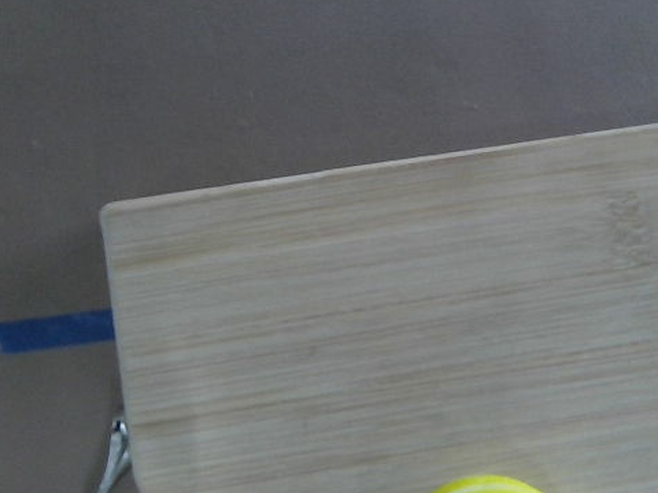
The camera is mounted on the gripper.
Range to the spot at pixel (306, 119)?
220 millimetres
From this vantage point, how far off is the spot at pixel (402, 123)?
220 millimetres
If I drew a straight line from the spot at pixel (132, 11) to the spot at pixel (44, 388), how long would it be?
131 millimetres
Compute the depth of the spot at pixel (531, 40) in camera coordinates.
219 millimetres
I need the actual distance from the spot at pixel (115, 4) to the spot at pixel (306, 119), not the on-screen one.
75 millimetres
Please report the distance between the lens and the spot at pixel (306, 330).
202 millimetres
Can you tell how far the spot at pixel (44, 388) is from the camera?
217 millimetres
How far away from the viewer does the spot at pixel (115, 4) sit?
220 millimetres
